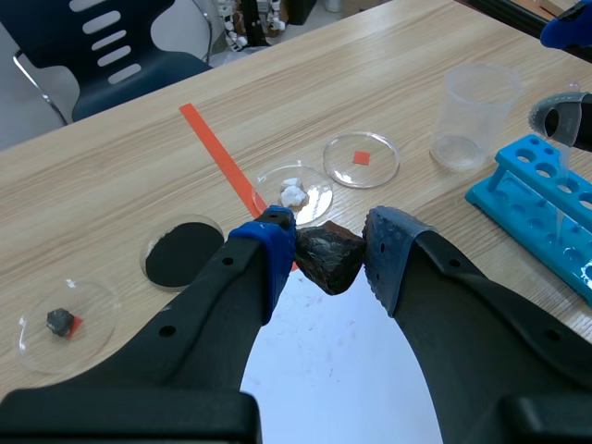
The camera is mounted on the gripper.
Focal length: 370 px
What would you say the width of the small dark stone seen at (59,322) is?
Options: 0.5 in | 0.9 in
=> 0.9 in
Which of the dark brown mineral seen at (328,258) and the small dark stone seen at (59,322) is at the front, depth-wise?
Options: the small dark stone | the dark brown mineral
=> the dark brown mineral
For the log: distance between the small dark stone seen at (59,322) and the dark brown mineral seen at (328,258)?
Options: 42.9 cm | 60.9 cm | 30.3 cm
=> 30.3 cm
